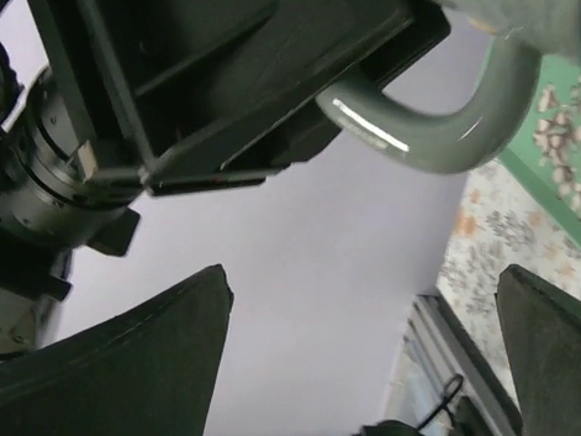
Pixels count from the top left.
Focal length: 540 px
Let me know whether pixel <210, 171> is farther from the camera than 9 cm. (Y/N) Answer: Y
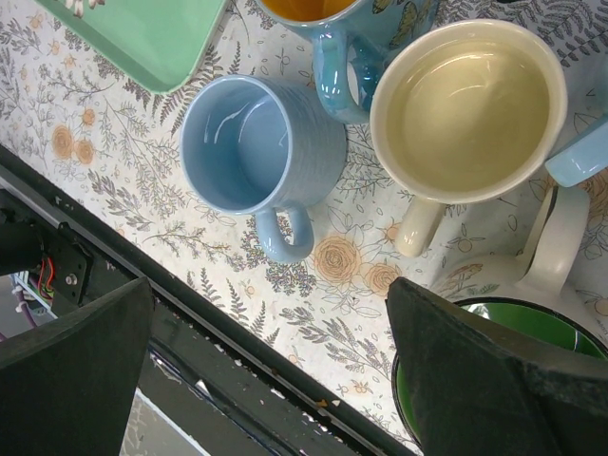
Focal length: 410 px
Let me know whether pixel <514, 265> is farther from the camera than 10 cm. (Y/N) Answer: Y
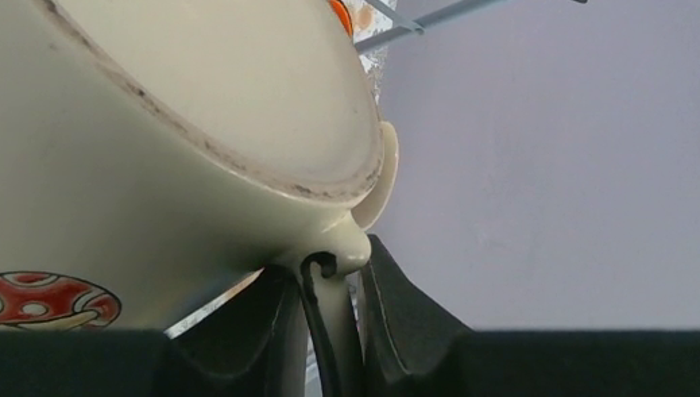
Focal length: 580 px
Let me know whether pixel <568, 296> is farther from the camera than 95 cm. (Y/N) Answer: N
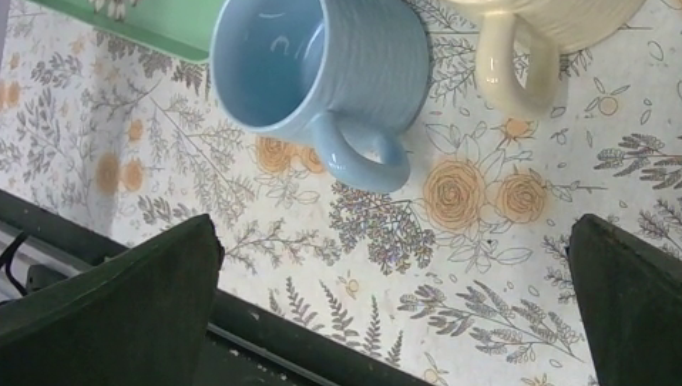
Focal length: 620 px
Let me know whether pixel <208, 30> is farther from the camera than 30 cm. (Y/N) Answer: Y
